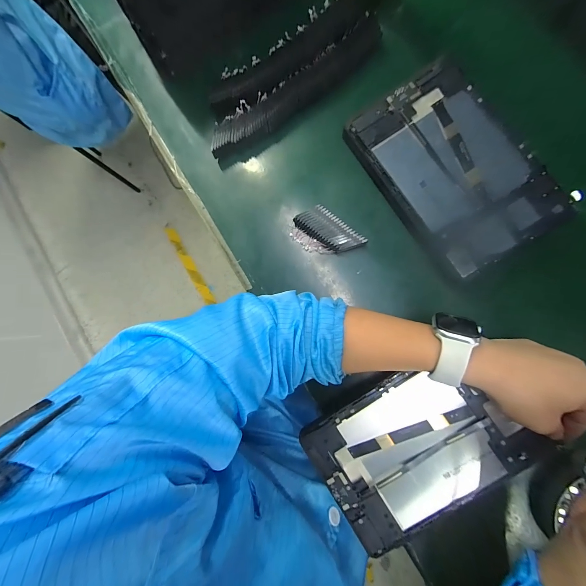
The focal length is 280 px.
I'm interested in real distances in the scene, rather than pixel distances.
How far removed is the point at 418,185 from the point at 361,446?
318mm

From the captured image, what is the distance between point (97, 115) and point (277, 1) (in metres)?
0.725

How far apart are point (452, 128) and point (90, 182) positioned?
149.5 cm

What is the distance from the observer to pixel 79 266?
4.139 feet

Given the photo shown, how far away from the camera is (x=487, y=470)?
30.3cm

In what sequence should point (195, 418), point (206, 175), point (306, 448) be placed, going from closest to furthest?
point (195, 418), point (306, 448), point (206, 175)

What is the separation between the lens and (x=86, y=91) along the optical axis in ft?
2.539

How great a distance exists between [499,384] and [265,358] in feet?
0.697

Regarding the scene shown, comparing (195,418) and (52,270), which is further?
(52,270)

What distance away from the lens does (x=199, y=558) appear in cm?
15.0

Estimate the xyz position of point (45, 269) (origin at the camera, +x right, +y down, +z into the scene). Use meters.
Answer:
(-1.132, -0.106, 1.260)

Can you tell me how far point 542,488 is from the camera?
0.312 metres

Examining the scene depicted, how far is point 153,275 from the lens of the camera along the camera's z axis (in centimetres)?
122.5

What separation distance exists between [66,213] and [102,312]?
0.505 meters

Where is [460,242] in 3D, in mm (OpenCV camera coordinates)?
(194, -59, 320)

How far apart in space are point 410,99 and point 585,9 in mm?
359

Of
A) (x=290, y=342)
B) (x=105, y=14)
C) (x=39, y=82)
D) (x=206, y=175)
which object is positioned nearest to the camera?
(x=290, y=342)

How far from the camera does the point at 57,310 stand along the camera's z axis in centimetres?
120.8

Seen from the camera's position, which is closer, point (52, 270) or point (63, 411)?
point (63, 411)

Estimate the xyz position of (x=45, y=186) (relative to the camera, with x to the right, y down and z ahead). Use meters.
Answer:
(-1.192, -0.514, 1.329)

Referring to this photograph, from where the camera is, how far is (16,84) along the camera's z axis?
75.7 cm

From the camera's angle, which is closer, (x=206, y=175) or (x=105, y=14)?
(x=206, y=175)

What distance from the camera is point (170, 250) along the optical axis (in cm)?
121.9
